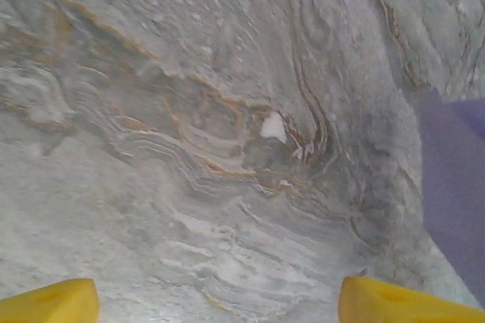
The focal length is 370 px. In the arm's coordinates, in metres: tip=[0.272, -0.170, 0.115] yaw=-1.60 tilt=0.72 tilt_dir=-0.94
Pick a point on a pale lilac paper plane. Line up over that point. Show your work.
Pale lilac paper plane: pixel (467, 133)
Spot straight below the gripper: (96, 227)
Error right in the image ≈ 0.215 m
Error up in the image ≈ 0.046 m
Image right, in the arm's axes = (cos(yaw), sin(yaw)) = (cos(-1.60), sin(-1.60)) = (-0.029, -1.000)
Image up, in the arm's axes = (-sin(yaw), cos(yaw)) = (1.000, -0.029)
Move = error right × image right + error up × image up = 0.215 × (-0.029, -1.000) + 0.046 × (1.000, -0.029) = (0.040, -0.216) m
Target = tip + move = (0.272, -0.170) + (0.040, -0.216) = (0.312, -0.386) m
Distance to move = √(0.040² + (-0.216)²) = 0.220 m
Lined up before moving (within 0.02 m)? 0.220 ≥ 0.02, so no
